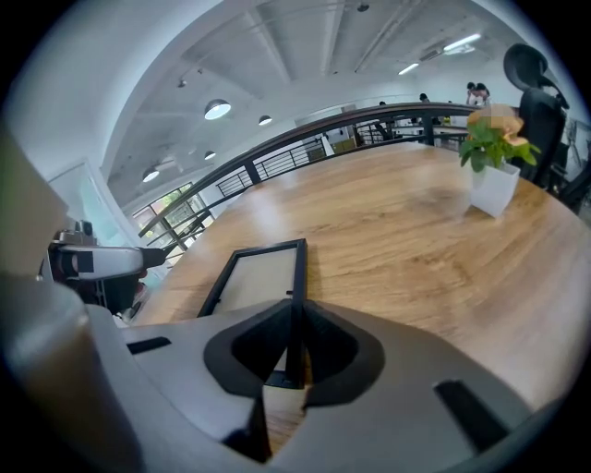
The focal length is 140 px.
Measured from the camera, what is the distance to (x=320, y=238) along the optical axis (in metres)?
0.196

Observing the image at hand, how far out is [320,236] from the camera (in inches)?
7.85

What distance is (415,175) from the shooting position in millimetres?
250

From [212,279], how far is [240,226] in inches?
6.63

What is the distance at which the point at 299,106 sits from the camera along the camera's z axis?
4.189 metres

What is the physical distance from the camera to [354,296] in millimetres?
115

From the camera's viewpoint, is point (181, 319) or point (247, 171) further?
point (247, 171)

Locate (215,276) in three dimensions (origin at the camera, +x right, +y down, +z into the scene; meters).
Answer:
(-0.138, 0.073, 0.210)

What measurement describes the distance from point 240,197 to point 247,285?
647 mm

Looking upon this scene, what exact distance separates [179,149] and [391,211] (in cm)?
560.9

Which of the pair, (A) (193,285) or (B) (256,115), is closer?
(A) (193,285)

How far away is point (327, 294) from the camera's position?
0.415 ft

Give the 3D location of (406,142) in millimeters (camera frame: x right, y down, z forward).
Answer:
(603, -499, 568)

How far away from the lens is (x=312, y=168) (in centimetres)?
62.1

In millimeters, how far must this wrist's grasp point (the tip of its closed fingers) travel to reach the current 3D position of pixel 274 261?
58

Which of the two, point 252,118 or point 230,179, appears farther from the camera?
point 230,179

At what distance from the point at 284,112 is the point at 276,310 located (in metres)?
6.280

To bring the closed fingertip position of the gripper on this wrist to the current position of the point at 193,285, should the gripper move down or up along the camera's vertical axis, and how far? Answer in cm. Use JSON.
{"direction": "down", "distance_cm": 4.3}

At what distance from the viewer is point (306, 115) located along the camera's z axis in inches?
182.42

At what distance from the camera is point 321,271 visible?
0.151m

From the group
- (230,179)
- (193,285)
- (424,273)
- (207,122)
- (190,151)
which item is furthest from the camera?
(230,179)

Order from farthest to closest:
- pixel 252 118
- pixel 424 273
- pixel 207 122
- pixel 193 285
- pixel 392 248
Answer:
1. pixel 252 118
2. pixel 207 122
3. pixel 193 285
4. pixel 392 248
5. pixel 424 273

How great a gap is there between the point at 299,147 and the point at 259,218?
19.771 feet

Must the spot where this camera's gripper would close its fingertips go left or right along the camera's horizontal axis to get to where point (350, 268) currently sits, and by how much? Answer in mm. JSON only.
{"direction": "right", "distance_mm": 63}

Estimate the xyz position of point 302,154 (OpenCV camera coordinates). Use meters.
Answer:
(0.211, -3.262, 5.337)

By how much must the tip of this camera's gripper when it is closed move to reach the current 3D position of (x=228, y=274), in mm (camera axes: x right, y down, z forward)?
(-77, -2, 51)

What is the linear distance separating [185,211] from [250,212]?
6.145 m
